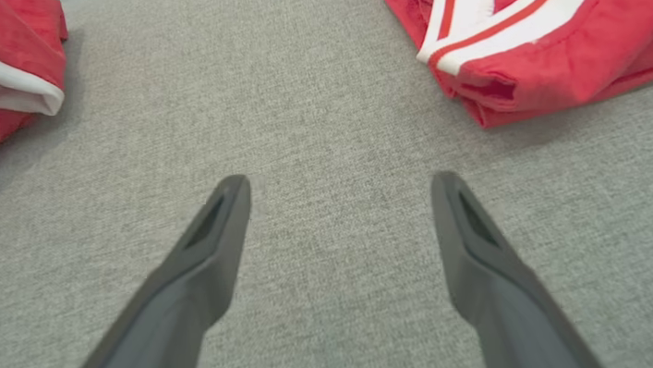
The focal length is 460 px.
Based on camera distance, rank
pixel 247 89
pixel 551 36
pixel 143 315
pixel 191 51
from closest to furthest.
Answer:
pixel 143 315 → pixel 551 36 → pixel 247 89 → pixel 191 51

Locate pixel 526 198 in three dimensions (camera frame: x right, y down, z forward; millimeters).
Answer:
(64, 4, 146)

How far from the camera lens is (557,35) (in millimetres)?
147

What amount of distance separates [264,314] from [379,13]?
0.507ft

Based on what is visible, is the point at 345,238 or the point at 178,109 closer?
the point at 345,238

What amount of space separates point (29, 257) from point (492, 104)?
0.177 m

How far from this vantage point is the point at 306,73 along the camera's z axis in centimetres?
20.3

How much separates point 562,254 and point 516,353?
76mm

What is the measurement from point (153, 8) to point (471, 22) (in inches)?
8.54

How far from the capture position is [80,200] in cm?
18.6

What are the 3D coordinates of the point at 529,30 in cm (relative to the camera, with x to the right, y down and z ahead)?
(6.8, -5.1, 14.8)

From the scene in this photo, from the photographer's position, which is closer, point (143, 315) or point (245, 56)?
point (143, 315)

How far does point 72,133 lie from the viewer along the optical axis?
0.214 meters

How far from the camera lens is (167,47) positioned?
0.246m

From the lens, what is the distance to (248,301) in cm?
14.6

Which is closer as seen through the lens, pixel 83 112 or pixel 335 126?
pixel 335 126

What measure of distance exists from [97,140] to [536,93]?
7.19 inches

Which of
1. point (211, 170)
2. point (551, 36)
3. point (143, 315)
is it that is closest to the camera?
point (143, 315)

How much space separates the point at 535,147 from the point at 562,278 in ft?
0.154

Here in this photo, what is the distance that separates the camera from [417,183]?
0.157 metres

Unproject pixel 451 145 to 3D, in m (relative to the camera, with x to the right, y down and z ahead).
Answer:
(0.045, -0.014, 0.163)

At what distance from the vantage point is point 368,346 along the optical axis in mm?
132

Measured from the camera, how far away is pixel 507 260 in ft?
0.268
